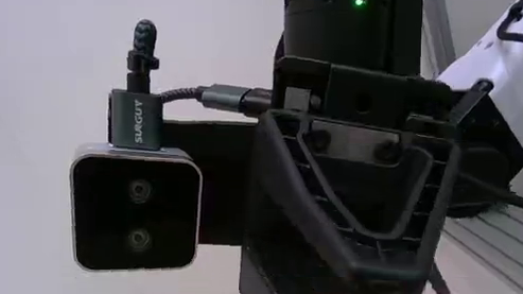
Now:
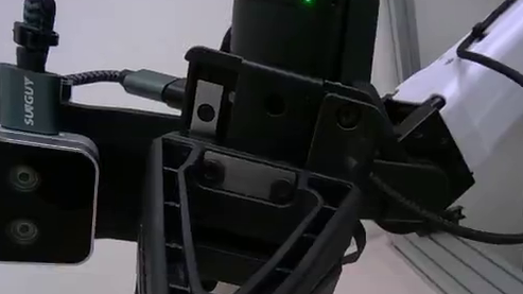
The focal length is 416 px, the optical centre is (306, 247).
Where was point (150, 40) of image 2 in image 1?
[194, 59]
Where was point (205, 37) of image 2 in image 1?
[244, 49]
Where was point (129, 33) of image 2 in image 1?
[176, 55]
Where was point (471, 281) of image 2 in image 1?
out of view
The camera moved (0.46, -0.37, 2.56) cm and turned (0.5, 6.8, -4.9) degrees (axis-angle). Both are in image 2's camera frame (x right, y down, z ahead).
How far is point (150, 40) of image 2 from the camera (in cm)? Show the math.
In image 1: (194, 59)
Lens distortion: small
Without the rotation = (194, 59) rotated by (-0.5, -6.8, 4.9) degrees = (157, 45)
Shift in x = 157 − 150 = 7 px, too small to triangulate
Depth ≈ 70.2 cm
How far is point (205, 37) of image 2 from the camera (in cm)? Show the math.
In image 1: (244, 49)
Lens distortion: small
Without the rotation = (244, 49) rotated by (-0.5, -6.8, 4.9) degrees = (210, 42)
Shift in x = 210 − 205 = 5 px, too small to triangulate
Depth ≈ 72.2 cm
